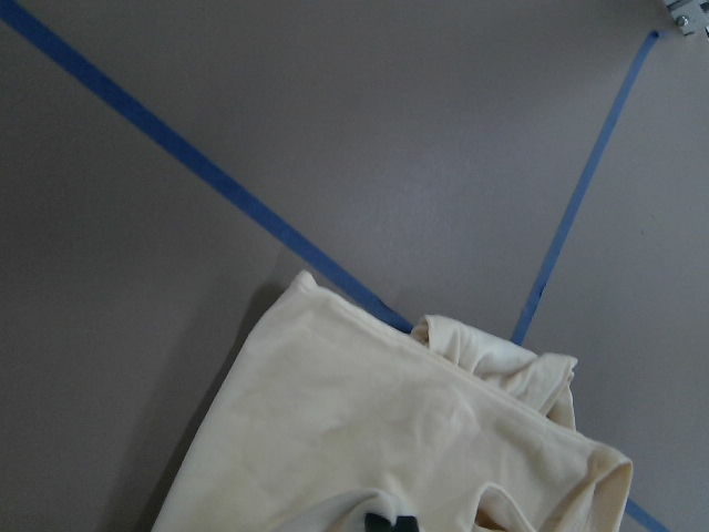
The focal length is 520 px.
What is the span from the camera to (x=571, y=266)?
355 mm

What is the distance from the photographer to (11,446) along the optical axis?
0.654 feet

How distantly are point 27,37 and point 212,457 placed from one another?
19.5 centimetres

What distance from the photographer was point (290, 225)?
26.0cm

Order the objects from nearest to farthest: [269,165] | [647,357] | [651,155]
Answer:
[269,165], [647,357], [651,155]

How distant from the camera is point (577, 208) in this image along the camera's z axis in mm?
366

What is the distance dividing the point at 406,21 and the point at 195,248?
0.190 metres

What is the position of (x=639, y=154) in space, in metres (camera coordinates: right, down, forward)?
(0.225, -0.091, 0.407)

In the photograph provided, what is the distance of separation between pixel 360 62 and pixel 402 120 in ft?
0.132

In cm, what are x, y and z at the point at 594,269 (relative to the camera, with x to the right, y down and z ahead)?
(17.0, 0.1, 36.7)

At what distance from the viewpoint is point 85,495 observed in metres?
0.208

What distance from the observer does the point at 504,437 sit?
0.880 ft

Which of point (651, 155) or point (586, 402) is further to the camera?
point (651, 155)

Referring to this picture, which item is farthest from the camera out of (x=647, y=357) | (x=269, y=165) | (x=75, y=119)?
(x=647, y=357)

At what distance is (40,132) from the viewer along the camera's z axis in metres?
0.215

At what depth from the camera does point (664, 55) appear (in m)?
0.435

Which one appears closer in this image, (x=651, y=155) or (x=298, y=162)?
(x=298, y=162)

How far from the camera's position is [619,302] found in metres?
0.376

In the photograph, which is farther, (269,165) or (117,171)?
(269,165)

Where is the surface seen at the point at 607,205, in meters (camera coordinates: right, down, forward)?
(0.187, -0.047, 0.381)

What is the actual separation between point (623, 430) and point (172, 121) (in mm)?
349

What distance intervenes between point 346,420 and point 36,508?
13.0cm

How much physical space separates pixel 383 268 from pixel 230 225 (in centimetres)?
8.6
